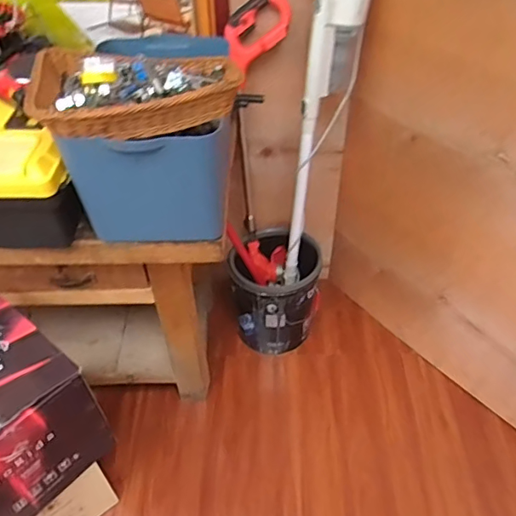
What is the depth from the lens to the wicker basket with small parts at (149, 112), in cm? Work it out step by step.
Opposite edges: (24, 90), (234, 102)
Real size across the view ~ 36.7 cm
Size in pixels = sqrt((234 - 24)**2 + (102 - 90)**2) = 210 px
Focal length ~ 490 px
Distance from the camera = focal length * real size / size in pixels = 490 * 36.7 / 210 = 85.6 cm
